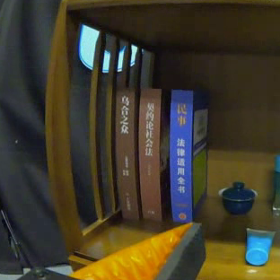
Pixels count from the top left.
pixel (44, 128) or pixel (160, 97) nearer camera - Pixel (160, 97).
closer to viewer pixel (123, 77) vs pixel (230, 136) - Pixel (123, 77).
estimated 3D distance, pixel (108, 83) to pixel (160, 97) - 9 centimetres.
pixel (124, 230) depth - 49 centimetres.
range pixel (124, 230) to pixel (124, 124) - 20 centimetres.
